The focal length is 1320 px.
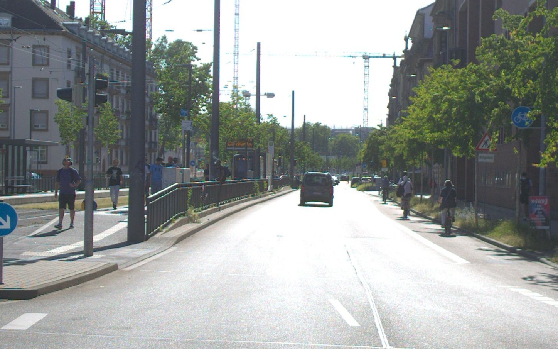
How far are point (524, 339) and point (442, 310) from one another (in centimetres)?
319

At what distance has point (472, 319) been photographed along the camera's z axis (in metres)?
16.3

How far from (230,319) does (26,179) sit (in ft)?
181

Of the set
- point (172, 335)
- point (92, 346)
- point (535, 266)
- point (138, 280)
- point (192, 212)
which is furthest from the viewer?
point (192, 212)

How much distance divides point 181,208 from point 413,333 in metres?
20.2

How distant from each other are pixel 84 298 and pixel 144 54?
12.7m

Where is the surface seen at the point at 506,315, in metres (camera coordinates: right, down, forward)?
(2.92, 1.79, 16.96)

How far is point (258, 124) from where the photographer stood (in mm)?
68898

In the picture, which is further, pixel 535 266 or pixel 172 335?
pixel 535 266

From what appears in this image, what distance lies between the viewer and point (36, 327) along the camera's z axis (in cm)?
1384

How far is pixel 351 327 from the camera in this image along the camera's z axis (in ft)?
49.3

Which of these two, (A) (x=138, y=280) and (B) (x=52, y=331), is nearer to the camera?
(B) (x=52, y=331)

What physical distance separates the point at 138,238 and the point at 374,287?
40.3 feet

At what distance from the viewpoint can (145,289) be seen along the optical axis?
1905cm

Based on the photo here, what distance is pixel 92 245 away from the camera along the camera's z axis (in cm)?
2927

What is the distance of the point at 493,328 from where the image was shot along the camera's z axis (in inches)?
600

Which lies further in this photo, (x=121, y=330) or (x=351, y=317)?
(x=351, y=317)

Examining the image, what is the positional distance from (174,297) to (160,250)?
444 inches

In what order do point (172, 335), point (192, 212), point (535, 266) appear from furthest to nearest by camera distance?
1. point (192, 212)
2. point (535, 266)
3. point (172, 335)

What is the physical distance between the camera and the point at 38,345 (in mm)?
12521

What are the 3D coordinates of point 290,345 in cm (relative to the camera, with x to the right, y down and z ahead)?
(12, 169, 1312)

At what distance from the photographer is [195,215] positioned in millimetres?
37831

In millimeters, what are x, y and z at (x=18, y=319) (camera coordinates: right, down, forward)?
(-2880, 1588, 14591)
